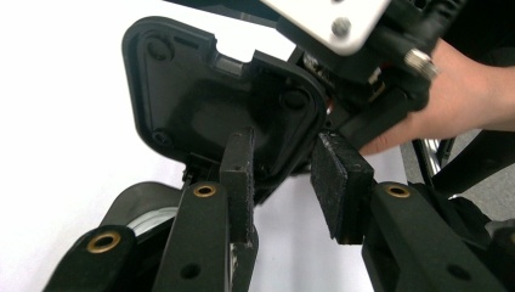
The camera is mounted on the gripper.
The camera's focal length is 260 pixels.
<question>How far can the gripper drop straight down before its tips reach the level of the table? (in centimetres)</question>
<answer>12.3 centimeters</answer>
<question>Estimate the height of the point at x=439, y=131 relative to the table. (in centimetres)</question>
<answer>10.9 centimeters</answer>
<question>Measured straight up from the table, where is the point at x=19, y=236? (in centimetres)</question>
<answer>0.0 centimeters</answer>
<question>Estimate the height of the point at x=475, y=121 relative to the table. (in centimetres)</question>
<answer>11.5 centimeters</answer>
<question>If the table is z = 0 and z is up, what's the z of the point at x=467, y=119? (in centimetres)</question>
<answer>11.6 centimeters</answer>
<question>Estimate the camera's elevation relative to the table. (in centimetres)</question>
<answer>21.6 centimeters</answer>
